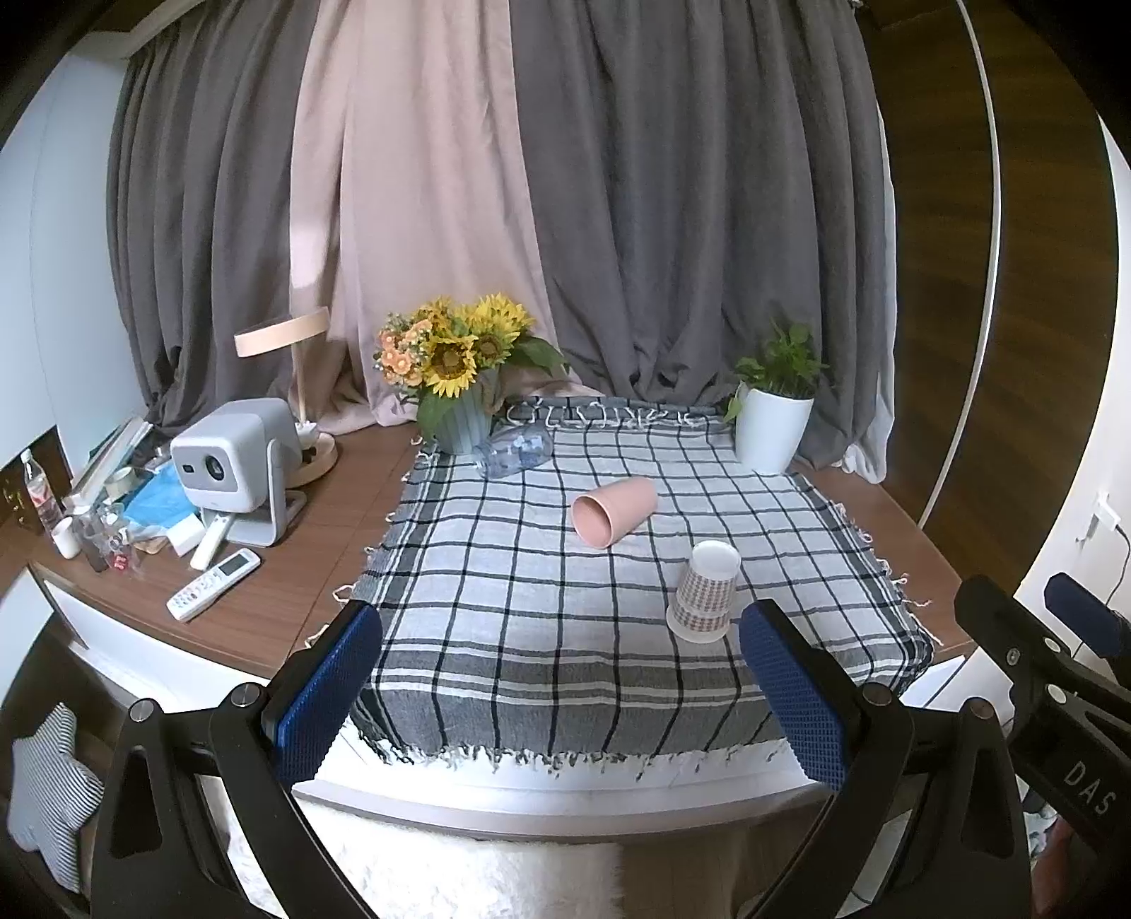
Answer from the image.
Check whether the width of the pink cup seen at (613, 510) is under 100 millimeters. Answer: yes
So how long's the pink cup seen at (613, 510)? Answer: approximately 124 millimeters
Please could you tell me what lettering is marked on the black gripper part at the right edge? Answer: The letters "DAS"
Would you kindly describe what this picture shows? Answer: A gripper with blue pads faces a wooden ledge in front of curtains, holding cups, a vase of flowers, a potted plant, a projector and other small items, partly covered by a cloth.
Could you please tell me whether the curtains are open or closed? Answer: Closed
What's the camera's distance to the projector seen at (230, 460)? Answer: approximately 440 millimeters
